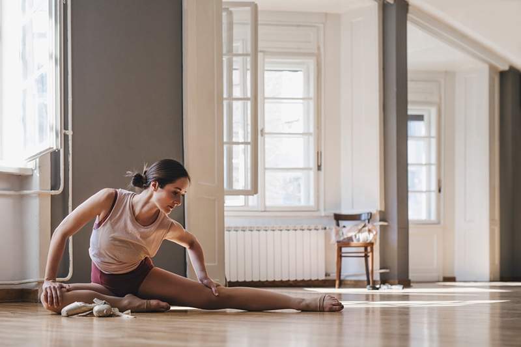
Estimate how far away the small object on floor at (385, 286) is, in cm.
725.4
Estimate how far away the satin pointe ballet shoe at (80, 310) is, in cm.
320.1
